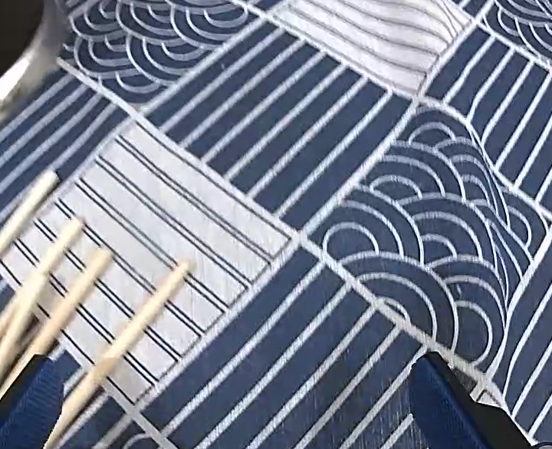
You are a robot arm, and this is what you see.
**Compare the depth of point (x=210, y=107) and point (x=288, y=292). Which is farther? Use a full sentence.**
Depth comparison of point (x=210, y=107) and point (x=288, y=292): the farther is point (x=210, y=107).

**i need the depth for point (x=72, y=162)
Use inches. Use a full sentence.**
From the lens, point (x=72, y=162) is about 6.3 inches away.

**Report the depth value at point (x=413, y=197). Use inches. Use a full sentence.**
The camera sees point (x=413, y=197) at a depth of 6.3 inches.

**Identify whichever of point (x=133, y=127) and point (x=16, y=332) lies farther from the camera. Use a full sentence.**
Between point (x=133, y=127) and point (x=16, y=332), the greater distance from the camera belongs to point (x=133, y=127).

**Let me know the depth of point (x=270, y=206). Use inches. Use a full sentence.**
In this image, the depth of point (x=270, y=206) is roughly 6.2 inches.

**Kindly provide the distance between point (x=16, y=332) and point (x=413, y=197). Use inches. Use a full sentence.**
Point (x=16, y=332) and point (x=413, y=197) are 5.6 inches apart.

